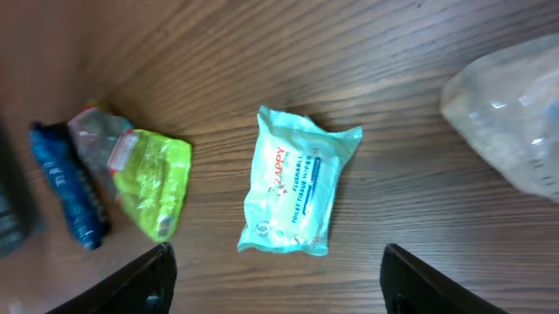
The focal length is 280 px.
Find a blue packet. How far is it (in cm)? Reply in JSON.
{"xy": [303, 153], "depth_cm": 20.6}
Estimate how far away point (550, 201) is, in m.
0.181
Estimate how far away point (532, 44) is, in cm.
13.9
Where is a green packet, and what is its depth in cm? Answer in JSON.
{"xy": [150, 156], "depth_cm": 31.4}
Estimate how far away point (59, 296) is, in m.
0.594
